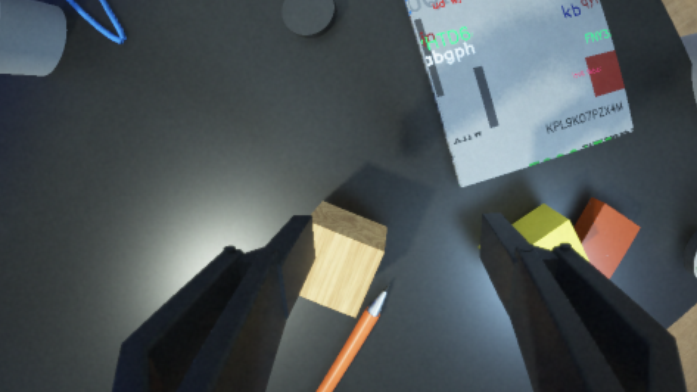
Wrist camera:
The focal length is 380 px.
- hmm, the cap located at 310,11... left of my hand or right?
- left
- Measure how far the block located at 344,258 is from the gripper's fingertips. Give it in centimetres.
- 4.5cm
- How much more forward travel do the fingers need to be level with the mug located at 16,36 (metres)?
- 0.026m
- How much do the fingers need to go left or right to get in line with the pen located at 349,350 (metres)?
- left by 0.034m
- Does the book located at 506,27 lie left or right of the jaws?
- right
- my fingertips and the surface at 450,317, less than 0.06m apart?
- no
